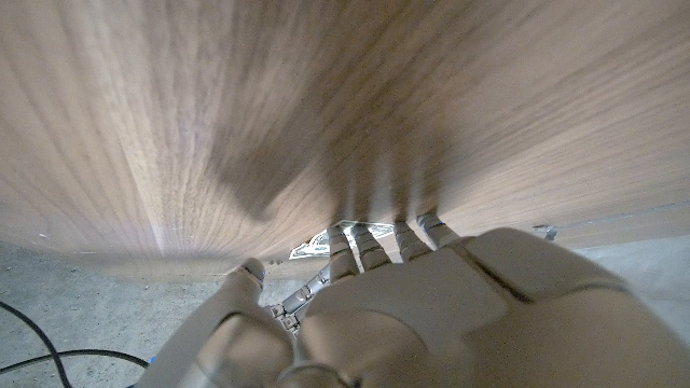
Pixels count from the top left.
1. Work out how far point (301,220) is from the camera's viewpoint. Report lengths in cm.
20.0 cm.
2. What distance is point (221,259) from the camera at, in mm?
375 mm.
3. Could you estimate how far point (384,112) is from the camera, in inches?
3.2 in.
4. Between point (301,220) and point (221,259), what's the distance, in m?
0.243 m.
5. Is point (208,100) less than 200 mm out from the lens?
Yes.
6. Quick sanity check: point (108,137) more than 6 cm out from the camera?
Yes.
